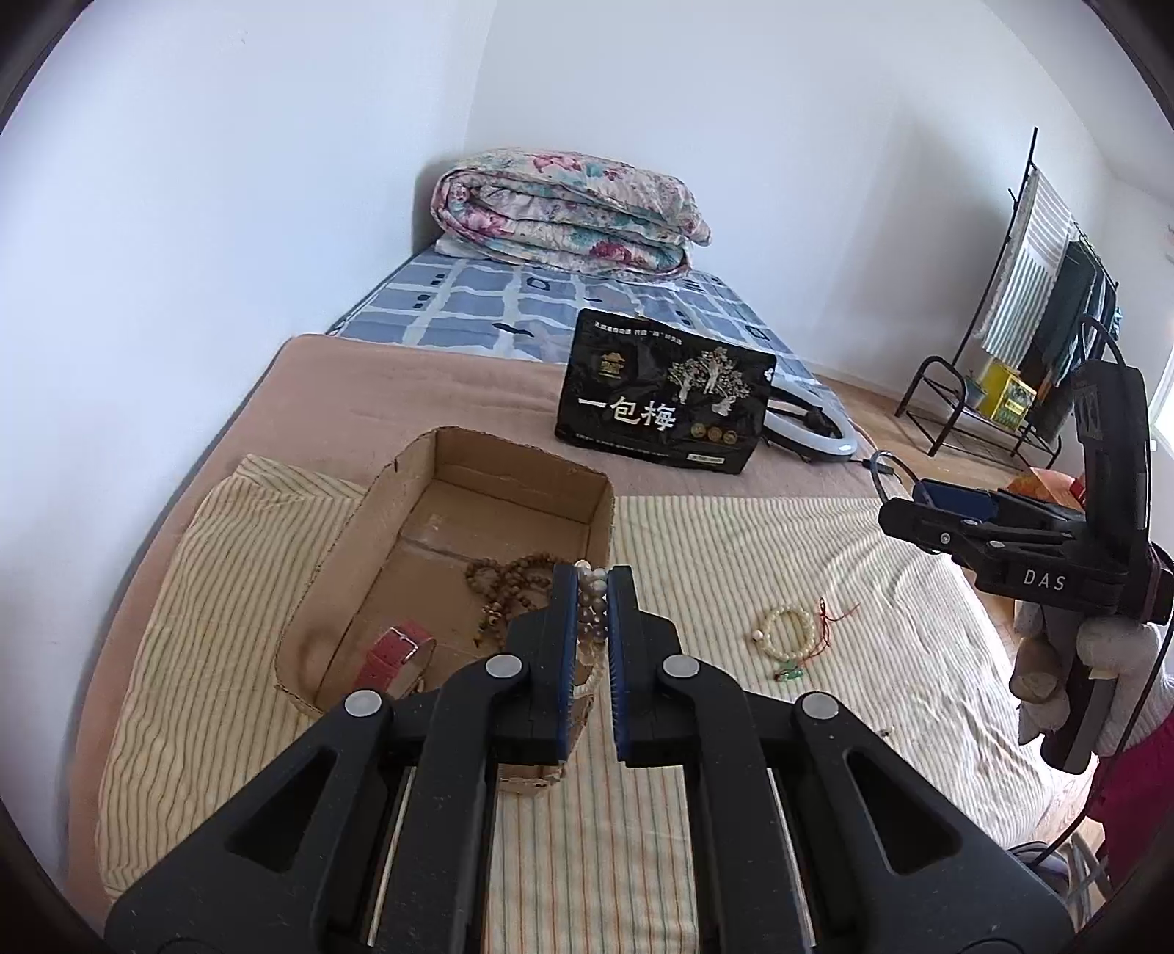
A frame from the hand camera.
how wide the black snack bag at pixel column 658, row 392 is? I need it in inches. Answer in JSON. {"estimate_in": 5.9}
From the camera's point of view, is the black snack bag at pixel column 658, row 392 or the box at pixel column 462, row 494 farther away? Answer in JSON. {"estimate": "black snack bag"}
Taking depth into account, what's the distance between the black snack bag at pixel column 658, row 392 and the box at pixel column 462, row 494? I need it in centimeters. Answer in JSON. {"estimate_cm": 23.8}
